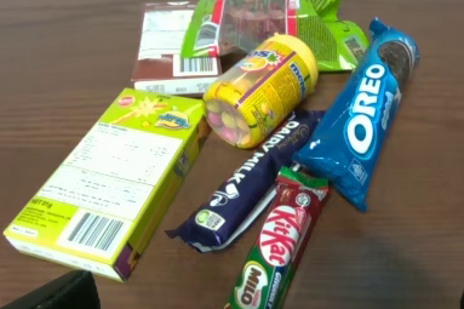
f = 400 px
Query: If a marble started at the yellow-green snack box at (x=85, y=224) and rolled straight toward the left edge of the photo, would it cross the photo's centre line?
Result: No.
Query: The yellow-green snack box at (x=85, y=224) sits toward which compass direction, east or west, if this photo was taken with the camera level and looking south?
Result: East.
